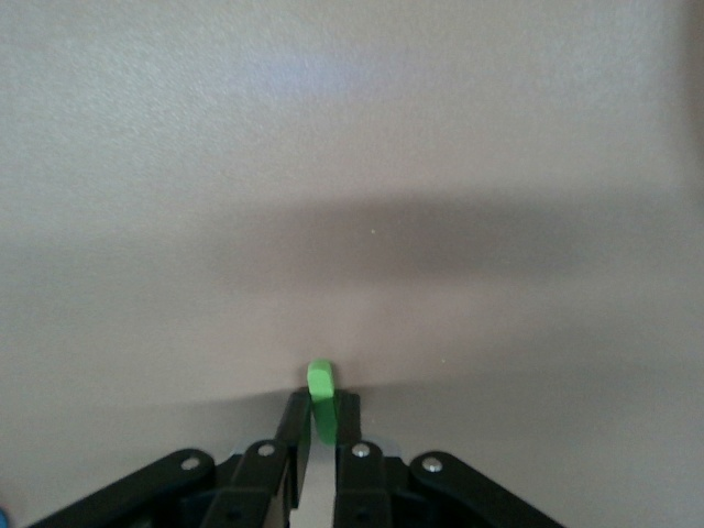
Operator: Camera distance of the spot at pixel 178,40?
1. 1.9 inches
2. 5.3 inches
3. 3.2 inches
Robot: 2
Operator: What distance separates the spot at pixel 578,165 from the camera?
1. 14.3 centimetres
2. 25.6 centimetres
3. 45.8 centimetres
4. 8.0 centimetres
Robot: 1
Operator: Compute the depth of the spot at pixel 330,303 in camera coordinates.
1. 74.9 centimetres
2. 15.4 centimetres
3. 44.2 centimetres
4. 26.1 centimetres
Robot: 2
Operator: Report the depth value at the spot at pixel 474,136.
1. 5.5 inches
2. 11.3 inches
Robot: 1
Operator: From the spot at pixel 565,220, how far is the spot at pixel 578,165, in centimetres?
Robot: 1.9 centimetres.
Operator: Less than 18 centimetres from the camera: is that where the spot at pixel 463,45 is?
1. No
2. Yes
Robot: 2
